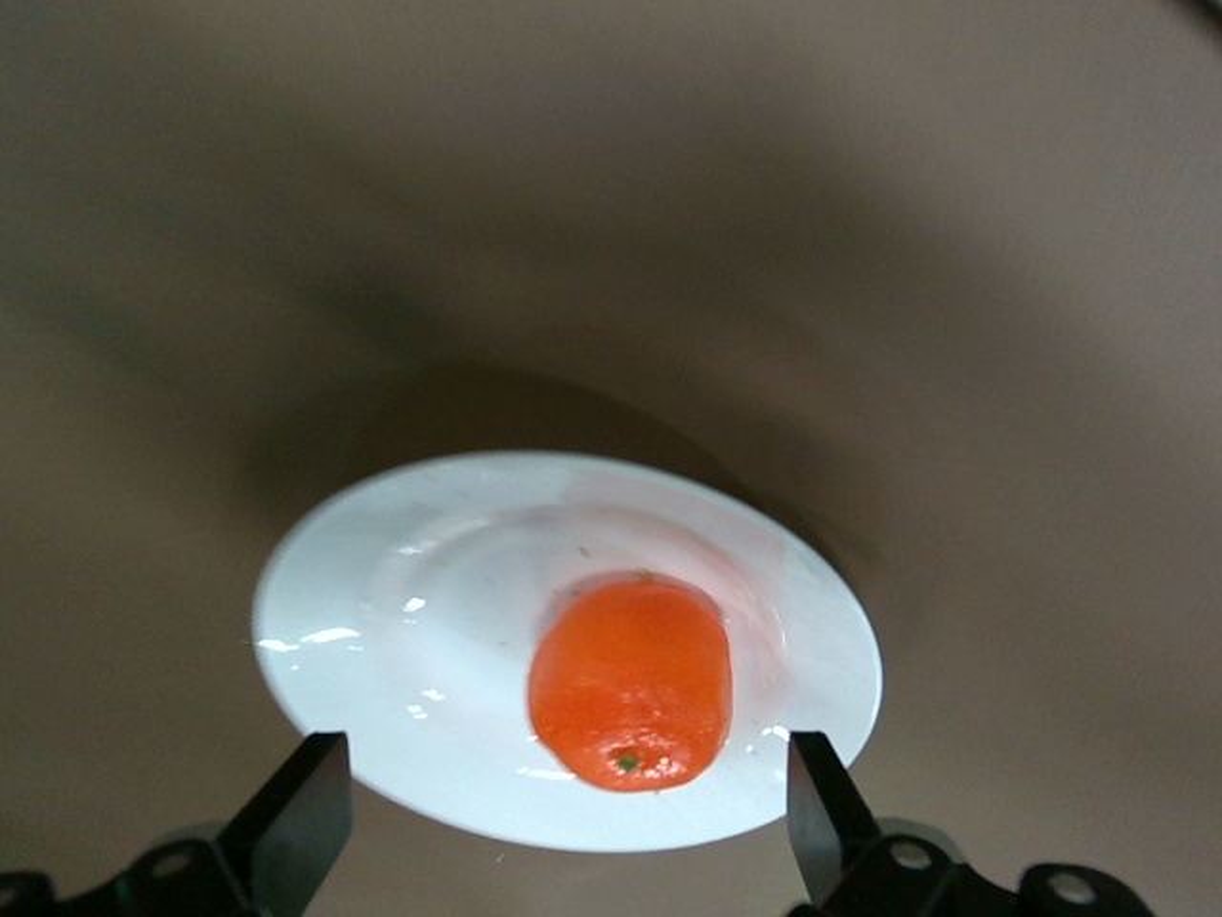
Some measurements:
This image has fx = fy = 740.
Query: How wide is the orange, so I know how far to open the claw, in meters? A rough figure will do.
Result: About 0.07 m
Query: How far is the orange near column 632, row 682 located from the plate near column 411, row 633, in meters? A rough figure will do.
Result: About 0.11 m
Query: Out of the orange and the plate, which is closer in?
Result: The orange
